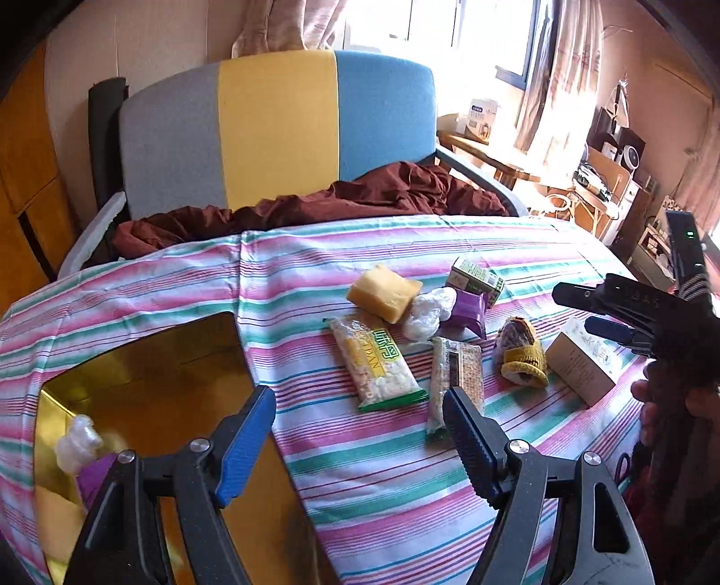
The range from the camera to the spot at (157, 134) is 0.547 m.
The gold tray near (148, 374) is at a depth of 0.217 m.
Ranking the spot at (286, 291) and the striped cloth near (404, 487) by depth, the farther comes out as the spot at (286, 291).
The spot at (485, 110) has a depth from the camera of 0.877 m.
The distance between the lens and the spot at (504, 426) is 0.217 m.
Depth comparison of the spot at (261, 191) and the spot at (172, 276): the farther is the spot at (261, 191).
The distance between the lens and the spot at (330, 409) is 0.221 m.
